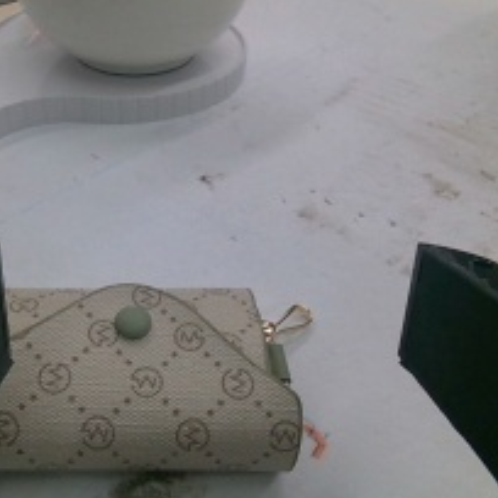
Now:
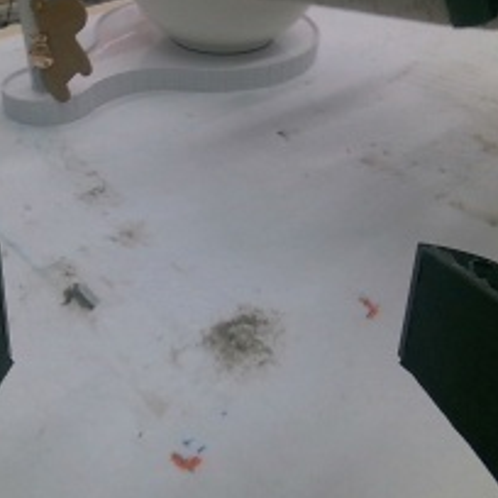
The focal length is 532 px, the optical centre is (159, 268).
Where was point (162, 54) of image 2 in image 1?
[63, 78]
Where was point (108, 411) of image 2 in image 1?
out of view
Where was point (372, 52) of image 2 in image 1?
[306, 67]
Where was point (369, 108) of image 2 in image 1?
[306, 141]
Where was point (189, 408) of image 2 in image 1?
out of view
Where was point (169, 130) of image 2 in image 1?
[69, 179]
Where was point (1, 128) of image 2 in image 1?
out of view
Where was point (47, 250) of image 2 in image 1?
out of view
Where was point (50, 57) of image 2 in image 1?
out of view
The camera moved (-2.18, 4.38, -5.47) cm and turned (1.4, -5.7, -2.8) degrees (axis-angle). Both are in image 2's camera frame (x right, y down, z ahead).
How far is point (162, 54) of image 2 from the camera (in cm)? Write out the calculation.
In image 1: (63, 78)
Lens distortion: small
Corrected for the turn = (63, 78) rotated by (-1.4, 5.7, 2.8) degrees = (126, 92)
Shift in y = 92 - 54 = 38 px
Pixels from centre = 92 - 268 = -176 px
Depth = (focal length * move down - pixels from centre * move ahead) / shift = (532 * 4.38 - (-176) * (-5.47)) / 38 = (2330.16 - 962.72) / 38 = 1367.44 / 38 = 36.0 cm
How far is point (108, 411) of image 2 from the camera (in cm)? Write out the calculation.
In image 1: out of view, so can't triangulate
Depth ≈ 17.7 cm
